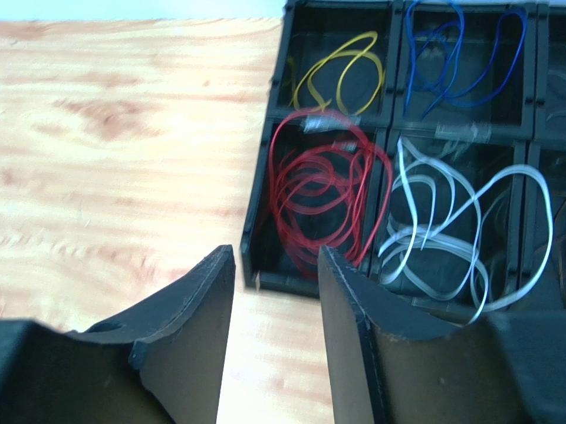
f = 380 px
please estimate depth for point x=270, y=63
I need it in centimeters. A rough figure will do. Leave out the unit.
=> 48
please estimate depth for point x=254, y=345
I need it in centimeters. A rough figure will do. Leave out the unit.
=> 42
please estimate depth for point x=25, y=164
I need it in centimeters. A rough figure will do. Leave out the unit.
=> 51
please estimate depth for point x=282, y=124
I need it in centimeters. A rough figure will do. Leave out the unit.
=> 37
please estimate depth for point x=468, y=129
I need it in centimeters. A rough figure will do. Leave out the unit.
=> 34
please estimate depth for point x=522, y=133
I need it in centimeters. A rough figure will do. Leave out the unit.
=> 33
